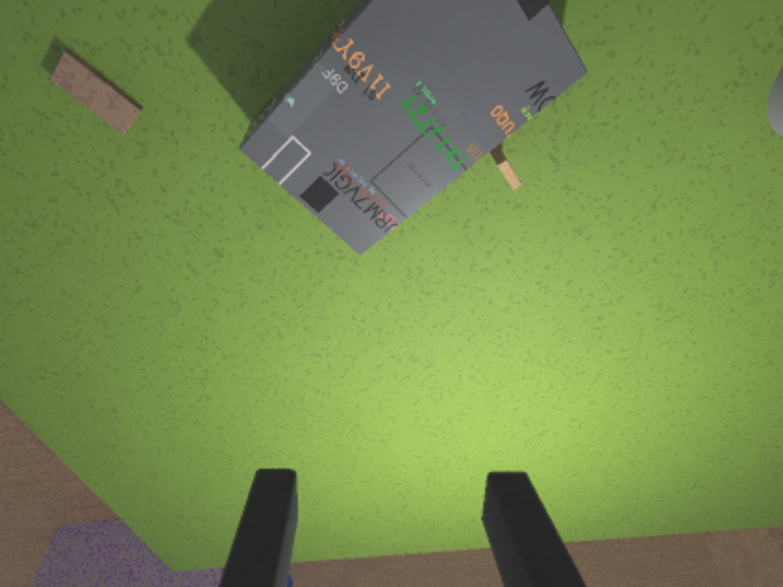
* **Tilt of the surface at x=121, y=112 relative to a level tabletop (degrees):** 1
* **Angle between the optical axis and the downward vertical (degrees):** 39
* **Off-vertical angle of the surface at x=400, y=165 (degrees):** 90
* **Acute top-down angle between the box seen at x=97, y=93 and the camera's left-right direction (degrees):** 47
